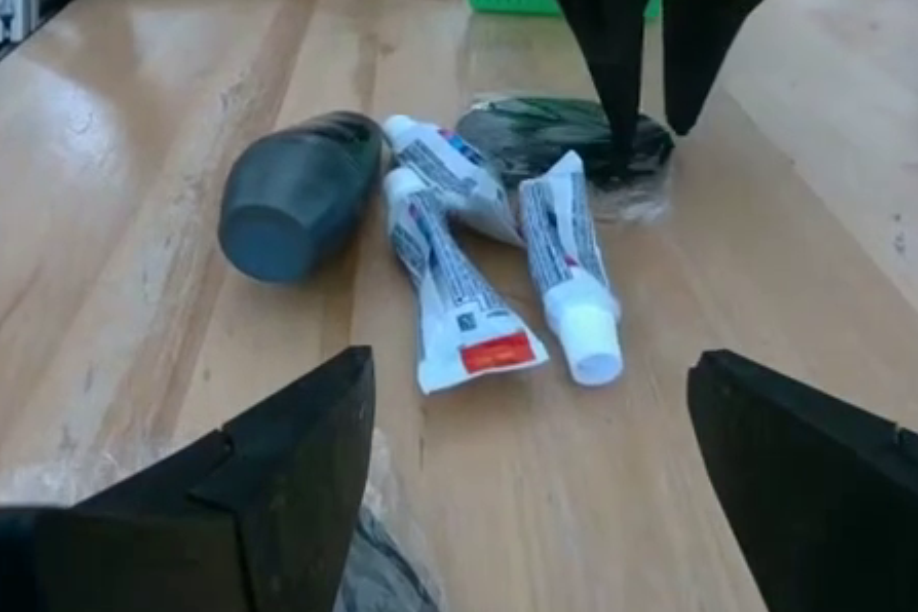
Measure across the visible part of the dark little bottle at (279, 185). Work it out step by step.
Physical span ≈ 4.5 cm
Opposite edges: (232, 166), (360, 217)
Span in the image = √((360 − 232)² + (217 − 166)²) = 138 px
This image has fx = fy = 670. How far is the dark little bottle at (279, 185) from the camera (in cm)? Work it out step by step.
Depth = focal length × physical span ÷ span in the image = 670 × 4.5 ÷ 138 = 21.8 cm
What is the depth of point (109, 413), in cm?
18.9
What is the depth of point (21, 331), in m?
0.21
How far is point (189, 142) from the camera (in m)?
0.31
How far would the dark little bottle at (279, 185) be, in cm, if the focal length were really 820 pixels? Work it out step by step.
Depth = focal length × physical span ÷ span in the image = 820 × 4.5 ÷ 138 = 26.7 cm
